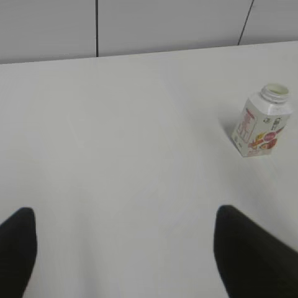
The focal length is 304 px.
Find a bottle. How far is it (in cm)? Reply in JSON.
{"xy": [263, 121], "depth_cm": 45.7}
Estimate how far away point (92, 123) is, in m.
0.570
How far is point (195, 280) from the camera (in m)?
0.367
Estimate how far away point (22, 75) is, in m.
0.673
